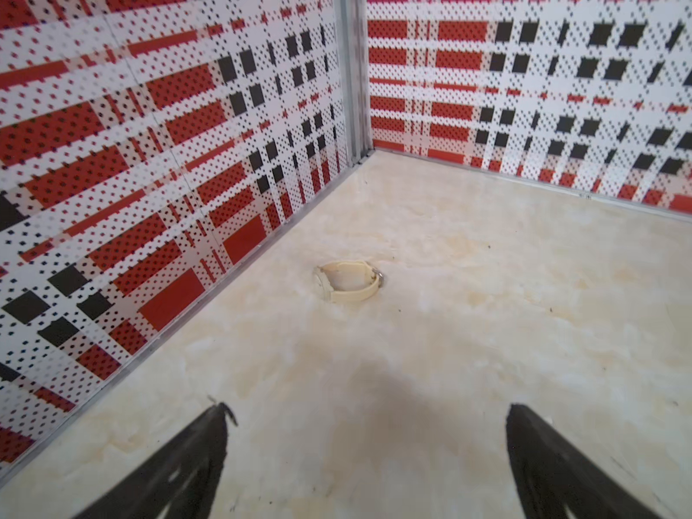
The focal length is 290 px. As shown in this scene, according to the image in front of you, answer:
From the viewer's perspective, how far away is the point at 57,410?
30.1cm

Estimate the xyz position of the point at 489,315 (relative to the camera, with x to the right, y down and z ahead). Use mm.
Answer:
(141, 51, 276)

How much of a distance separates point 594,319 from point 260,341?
31.7 cm

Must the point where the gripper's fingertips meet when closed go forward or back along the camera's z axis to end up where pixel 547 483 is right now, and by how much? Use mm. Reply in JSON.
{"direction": "back", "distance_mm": 23}

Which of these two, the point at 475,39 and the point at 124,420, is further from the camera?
the point at 475,39

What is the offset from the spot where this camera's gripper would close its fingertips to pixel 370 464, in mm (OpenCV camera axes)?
(12, 86, 114)

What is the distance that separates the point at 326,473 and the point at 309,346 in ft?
0.317

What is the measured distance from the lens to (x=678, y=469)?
181 millimetres

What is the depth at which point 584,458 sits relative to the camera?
0.220 feet

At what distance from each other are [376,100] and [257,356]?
44.9 cm

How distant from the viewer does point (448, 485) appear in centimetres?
19.4

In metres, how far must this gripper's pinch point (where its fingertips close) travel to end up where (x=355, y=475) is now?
0.143

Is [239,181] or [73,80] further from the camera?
[239,181]

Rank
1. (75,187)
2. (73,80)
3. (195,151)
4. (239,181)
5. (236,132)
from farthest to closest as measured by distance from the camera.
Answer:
(239,181), (236,132), (195,151), (75,187), (73,80)

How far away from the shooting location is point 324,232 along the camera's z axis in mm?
387

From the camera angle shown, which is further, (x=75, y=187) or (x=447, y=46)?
(x=447, y=46)

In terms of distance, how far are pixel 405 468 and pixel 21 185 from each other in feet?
1.119

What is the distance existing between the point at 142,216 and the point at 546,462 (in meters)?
0.361

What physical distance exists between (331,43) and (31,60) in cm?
35.7

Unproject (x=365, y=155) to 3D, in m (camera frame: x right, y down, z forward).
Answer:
(0.041, -0.192, 0.575)

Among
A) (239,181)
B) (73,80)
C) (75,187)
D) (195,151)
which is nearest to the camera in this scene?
(73,80)

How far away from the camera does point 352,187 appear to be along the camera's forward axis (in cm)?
45.4

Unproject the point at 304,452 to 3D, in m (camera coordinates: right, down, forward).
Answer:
(-0.030, 0.132, 0.219)

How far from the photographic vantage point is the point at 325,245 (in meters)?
0.370

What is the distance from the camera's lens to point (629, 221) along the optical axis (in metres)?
0.341

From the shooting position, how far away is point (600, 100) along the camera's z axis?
1.184 ft

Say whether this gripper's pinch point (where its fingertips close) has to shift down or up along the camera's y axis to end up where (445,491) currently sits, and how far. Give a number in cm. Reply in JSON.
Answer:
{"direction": "down", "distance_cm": 9.5}
